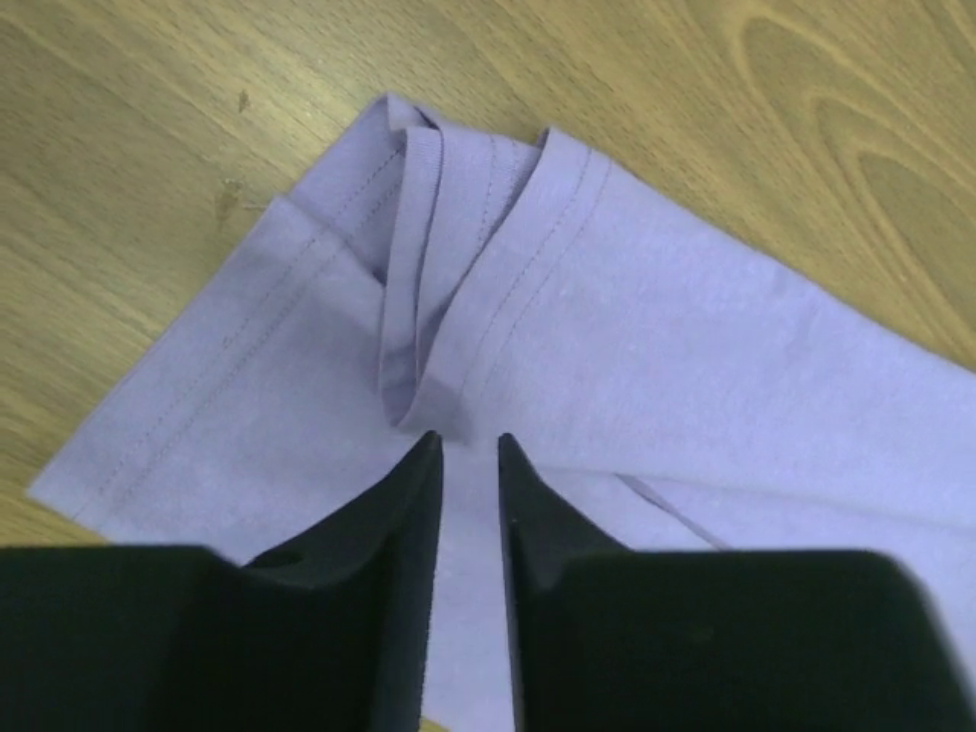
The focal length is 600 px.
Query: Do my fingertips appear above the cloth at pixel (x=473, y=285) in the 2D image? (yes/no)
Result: No.
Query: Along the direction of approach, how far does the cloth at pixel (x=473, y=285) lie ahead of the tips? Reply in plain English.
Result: The forward offset of the cloth at pixel (x=473, y=285) from the gripper's fingertips along the gripper's pointing direction is 44 millimetres.
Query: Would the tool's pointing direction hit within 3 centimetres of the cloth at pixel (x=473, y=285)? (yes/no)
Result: yes
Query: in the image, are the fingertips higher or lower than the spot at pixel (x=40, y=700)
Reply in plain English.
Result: In the image, the fingertips appear higher than the spot at pixel (x=40, y=700).
